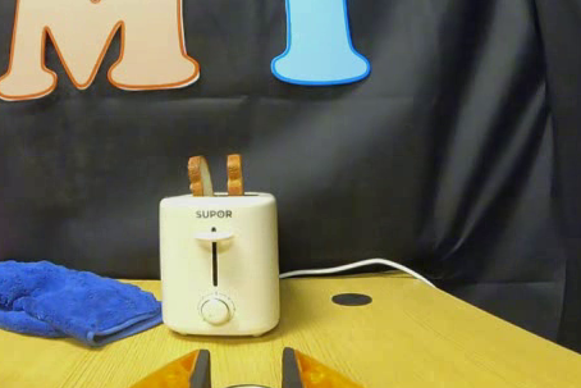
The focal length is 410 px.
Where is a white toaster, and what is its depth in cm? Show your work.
Position in the image: (218, 228)
Endpoints: (160, 266), (276, 262)
Size in the image = √((276 − 160)² + (266 − 262)²) = 116 px
Real size ≈ 13.1 cm
Depth = focal length × real size ÷ size in the image = 410 × 13.1 ÷ 116 = 46.3 cm
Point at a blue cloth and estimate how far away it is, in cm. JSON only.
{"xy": [41, 299], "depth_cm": 45.3}
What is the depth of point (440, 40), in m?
0.64
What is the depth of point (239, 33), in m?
0.67
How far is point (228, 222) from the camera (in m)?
0.42
